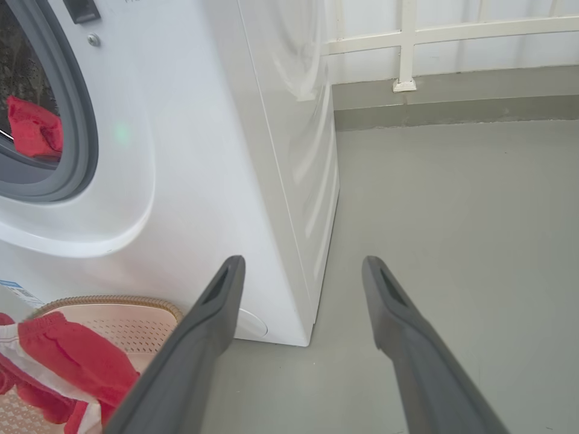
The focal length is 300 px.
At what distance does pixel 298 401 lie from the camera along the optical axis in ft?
1.278

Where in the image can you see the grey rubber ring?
(81, 151)

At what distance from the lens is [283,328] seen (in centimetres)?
39.7

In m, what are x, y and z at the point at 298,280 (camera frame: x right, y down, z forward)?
(0.010, 0.077, 0.357)

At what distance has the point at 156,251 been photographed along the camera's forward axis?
333mm

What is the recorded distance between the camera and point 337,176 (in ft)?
2.118

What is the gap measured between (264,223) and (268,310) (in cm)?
15.4

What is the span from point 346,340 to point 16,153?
0.528m

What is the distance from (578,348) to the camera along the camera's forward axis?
1.198 ft

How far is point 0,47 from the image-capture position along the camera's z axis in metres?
0.438

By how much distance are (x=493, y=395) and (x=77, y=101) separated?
53.7cm

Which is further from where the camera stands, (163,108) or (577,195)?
(577,195)

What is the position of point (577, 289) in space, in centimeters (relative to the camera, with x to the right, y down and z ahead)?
(43.2, 10.8, 42.4)

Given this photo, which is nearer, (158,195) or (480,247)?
(158,195)

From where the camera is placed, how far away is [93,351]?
30.2 centimetres

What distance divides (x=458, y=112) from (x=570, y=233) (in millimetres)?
457

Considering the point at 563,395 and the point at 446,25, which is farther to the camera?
the point at 446,25

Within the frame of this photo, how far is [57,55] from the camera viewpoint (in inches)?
8.35
